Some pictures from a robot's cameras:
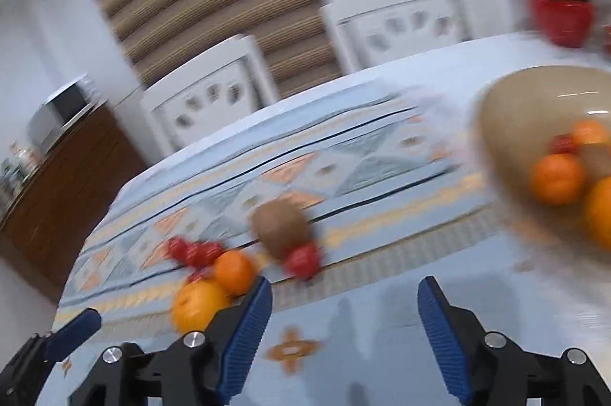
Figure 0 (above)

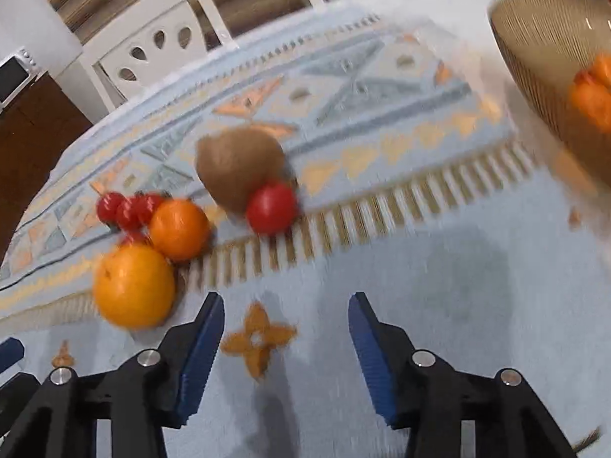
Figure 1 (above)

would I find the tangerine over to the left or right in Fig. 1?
left
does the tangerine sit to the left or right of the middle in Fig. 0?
right
